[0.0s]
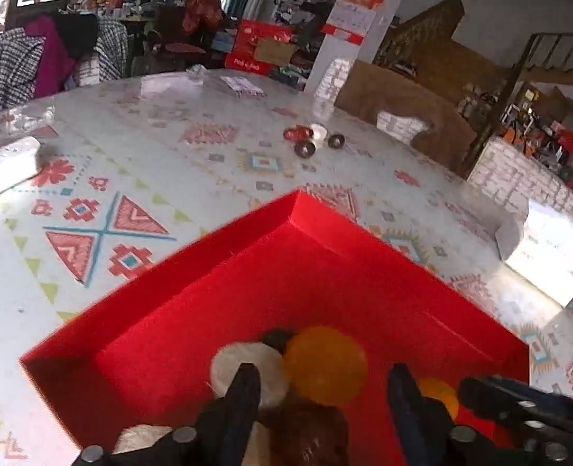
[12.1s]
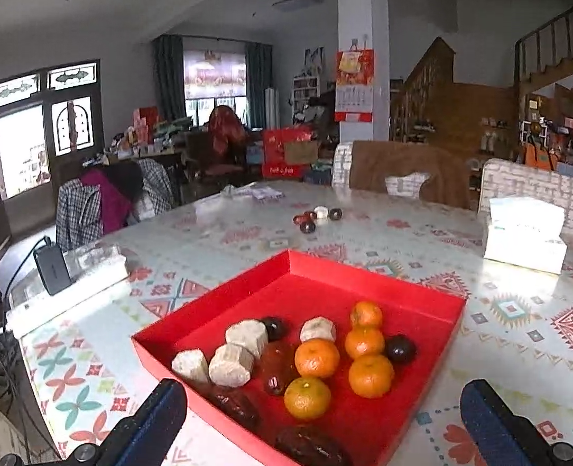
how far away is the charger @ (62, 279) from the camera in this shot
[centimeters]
38.0 centimeters from the camera.
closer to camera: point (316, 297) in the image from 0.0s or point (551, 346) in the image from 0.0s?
Point (316, 297) in the image from 0.0s, by the look of it.
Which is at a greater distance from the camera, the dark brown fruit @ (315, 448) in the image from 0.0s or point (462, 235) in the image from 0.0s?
I think point (462, 235) in the image from 0.0s.
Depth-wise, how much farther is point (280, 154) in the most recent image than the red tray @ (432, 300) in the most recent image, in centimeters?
I'd say 265.8 centimeters.
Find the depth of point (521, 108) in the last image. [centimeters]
Looks like 226.5 centimeters.
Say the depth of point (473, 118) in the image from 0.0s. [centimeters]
It's about 280.7 centimeters away.
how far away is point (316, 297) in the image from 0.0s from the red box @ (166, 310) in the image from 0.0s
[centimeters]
The distance is about 10.2 centimeters.
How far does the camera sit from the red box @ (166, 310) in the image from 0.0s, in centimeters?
The red box @ (166, 310) in the image from 0.0s sits about 17.8 centimeters away.
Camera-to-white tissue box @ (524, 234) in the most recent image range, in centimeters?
39.9 centimeters or so.
